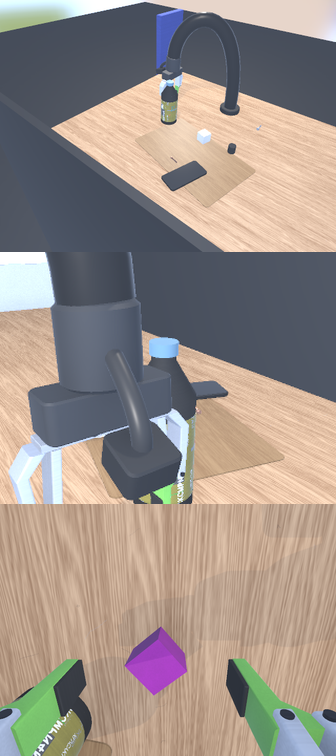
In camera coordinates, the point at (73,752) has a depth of 14 cm.
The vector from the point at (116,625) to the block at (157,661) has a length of 5 cm.
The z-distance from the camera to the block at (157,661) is 13 cm.
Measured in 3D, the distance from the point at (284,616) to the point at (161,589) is 9 cm.
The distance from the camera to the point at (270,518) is 13 cm.
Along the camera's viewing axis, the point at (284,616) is 15 cm out.
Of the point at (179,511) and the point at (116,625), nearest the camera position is the point at (179,511).
